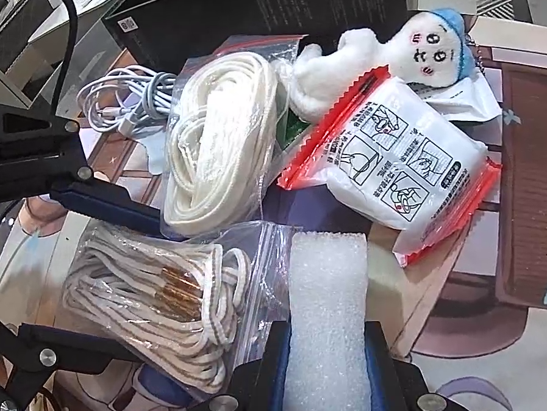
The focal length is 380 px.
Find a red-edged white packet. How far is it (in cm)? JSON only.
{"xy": [386, 154], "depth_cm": 12.6}
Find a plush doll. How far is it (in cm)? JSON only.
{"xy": [430, 54], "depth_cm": 14.8}
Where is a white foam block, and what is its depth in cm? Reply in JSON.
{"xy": [328, 391], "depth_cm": 9.8}
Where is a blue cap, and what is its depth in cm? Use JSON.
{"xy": [450, 16], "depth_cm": 14.4}
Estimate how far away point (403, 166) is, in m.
0.126
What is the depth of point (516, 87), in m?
0.168
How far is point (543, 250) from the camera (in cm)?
13.2
